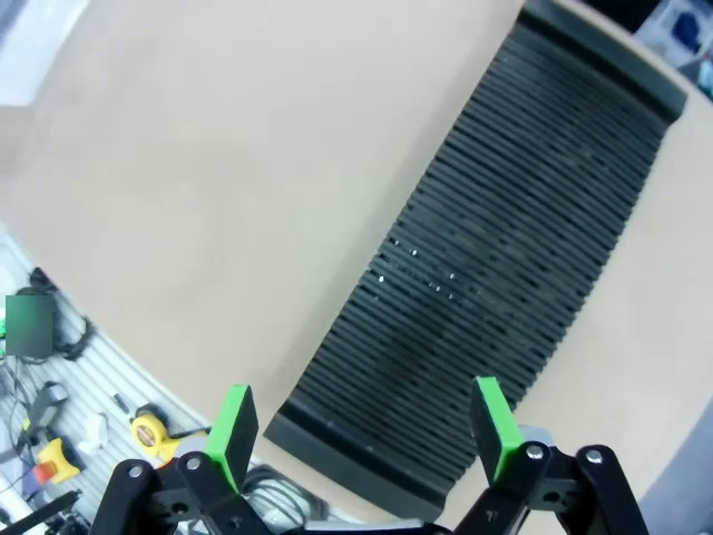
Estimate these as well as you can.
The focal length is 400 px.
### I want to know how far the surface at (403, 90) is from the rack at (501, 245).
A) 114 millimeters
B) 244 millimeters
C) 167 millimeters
C

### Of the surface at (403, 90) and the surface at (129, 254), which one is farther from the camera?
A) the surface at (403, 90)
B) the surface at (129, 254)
B

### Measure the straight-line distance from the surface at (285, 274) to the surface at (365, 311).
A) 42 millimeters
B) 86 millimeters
B

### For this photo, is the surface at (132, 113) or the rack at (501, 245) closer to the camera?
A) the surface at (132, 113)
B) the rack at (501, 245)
B

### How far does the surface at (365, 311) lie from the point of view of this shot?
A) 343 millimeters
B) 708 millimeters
A

